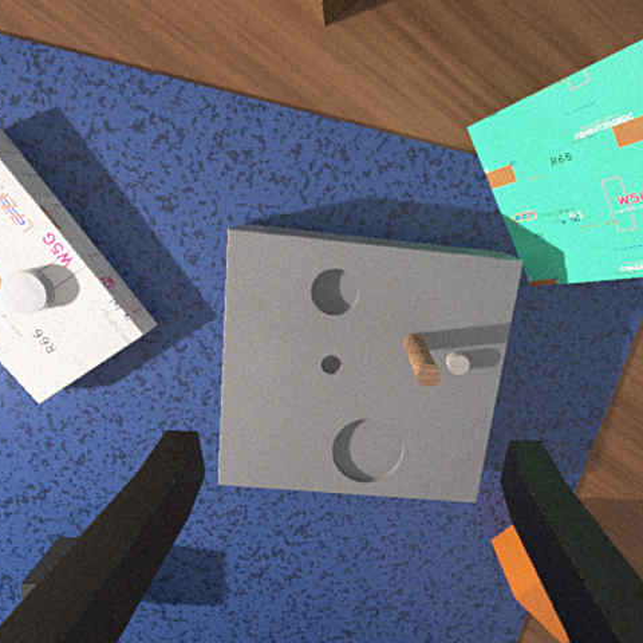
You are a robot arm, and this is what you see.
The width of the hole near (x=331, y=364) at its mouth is 1.0 centimeters.
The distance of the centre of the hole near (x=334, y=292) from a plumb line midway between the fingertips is 3.4 centimeters.
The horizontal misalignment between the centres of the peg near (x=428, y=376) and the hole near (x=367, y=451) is 6.1 centimeters.
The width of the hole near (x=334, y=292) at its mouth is 2.2 centimeters.
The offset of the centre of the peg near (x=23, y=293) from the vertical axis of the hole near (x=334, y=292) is 14.1 centimeters.
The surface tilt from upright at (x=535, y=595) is 89 degrees.
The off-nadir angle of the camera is 15 degrees.
